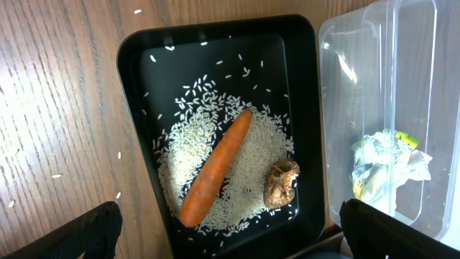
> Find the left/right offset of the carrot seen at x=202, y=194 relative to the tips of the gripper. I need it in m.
0.029 to the left
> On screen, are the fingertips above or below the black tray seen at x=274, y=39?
below
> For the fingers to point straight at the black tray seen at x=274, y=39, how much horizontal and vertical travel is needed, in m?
0.047 to the right, 0.048 up
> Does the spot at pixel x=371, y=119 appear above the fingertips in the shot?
yes
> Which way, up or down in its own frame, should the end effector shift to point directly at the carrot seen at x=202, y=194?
down
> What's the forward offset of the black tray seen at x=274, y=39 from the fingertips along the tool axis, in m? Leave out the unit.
0.205
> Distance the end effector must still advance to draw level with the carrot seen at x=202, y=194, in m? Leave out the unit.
0.111
